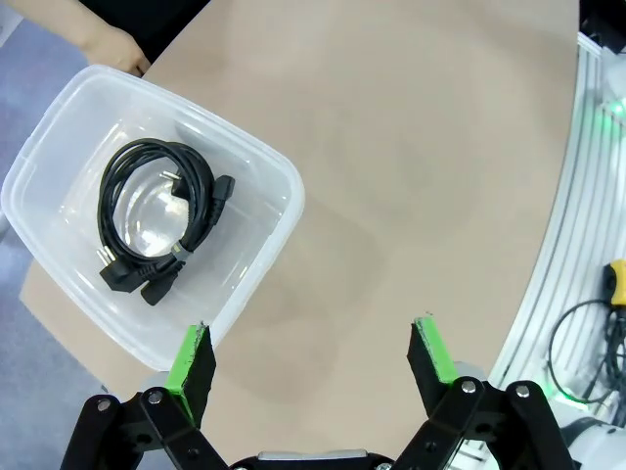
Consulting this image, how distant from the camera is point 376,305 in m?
0.38

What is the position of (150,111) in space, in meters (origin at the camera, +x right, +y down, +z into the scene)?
(-0.183, -0.146, 0.353)

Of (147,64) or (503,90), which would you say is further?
(147,64)

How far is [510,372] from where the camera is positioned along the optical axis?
486mm

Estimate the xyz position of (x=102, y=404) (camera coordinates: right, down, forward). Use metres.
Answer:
(-0.061, 0.048, 0.083)

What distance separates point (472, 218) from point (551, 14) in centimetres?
48.9

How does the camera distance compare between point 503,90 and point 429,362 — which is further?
point 503,90

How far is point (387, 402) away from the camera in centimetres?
35.3

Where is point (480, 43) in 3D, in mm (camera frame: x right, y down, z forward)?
(259, -303, 443)

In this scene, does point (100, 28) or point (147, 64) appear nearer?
point (100, 28)

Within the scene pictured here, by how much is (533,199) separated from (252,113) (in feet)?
1.24

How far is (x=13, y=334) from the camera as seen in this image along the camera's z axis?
127.0 cm

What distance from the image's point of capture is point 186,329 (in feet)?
1.22

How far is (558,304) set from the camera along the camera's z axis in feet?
1.65

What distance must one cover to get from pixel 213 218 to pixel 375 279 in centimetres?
18.2

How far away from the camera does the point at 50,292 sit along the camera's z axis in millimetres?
393

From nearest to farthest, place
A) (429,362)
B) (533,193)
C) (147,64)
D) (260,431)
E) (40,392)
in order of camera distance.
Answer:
(429,362) → (260,431) → (533,193) → (147,64) → (40,392)

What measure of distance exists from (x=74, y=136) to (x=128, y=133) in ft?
0.25

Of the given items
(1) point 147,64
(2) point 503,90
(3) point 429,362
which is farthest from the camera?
(1) point 147,64

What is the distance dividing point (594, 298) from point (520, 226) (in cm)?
31.0

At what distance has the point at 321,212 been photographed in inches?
15.69

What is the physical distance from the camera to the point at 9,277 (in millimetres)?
1336

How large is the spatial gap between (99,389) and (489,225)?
1529mm
